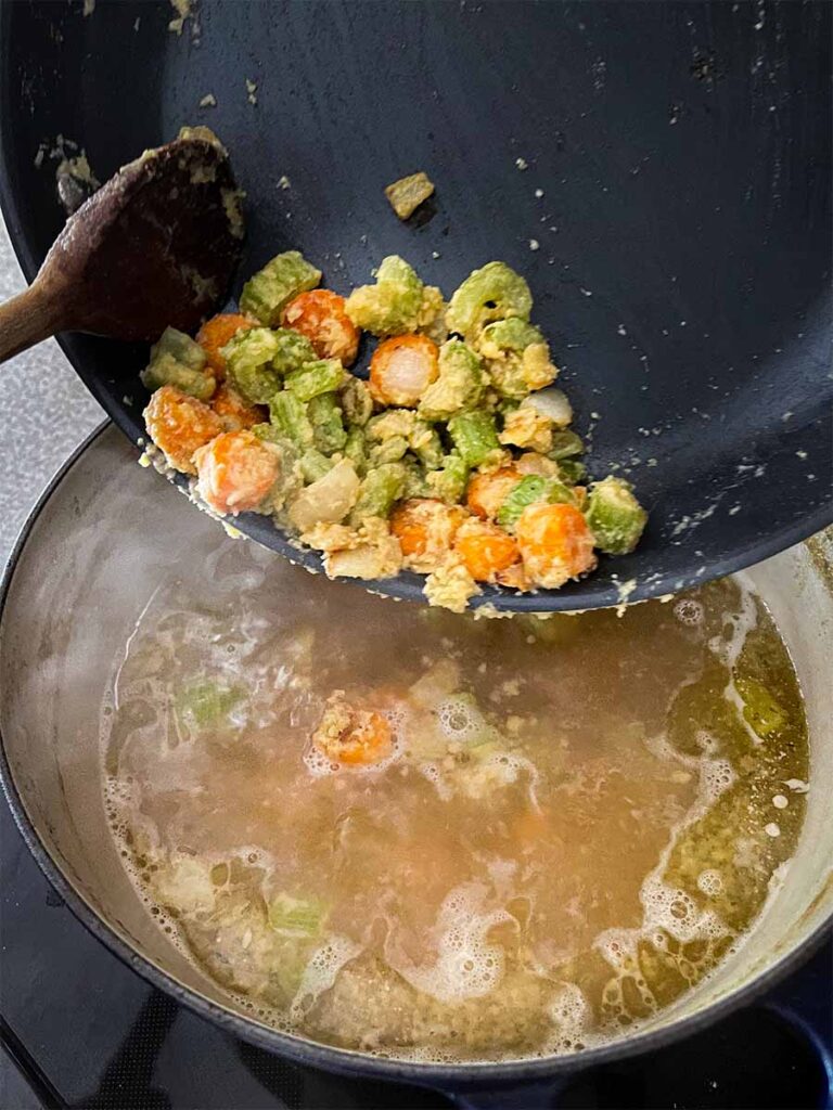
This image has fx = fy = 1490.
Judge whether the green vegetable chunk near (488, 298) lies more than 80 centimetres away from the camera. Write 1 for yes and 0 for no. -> 0
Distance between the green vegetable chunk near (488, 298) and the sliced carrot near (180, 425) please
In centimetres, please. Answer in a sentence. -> They're about 8.8 centimetres apart.
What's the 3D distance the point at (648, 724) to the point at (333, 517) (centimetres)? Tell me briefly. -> About 12.5 centimetres.
